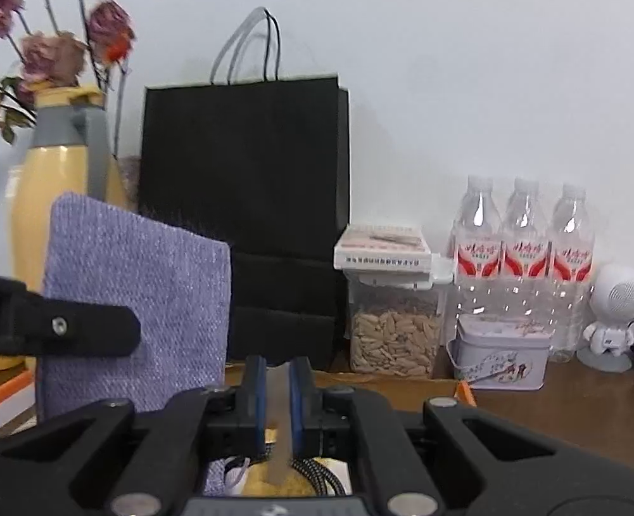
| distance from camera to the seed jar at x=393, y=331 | 49.9 centimetres |
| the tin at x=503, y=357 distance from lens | 47.5 centimetres |
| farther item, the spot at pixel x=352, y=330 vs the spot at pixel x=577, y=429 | the spot at pixel x=352, y=330 |
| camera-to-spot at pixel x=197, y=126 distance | 53.0 centimetres |
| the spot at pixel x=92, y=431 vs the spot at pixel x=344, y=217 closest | the spot at pixel x=92, y=431 |
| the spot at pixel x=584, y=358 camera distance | 54.0 centimetres |
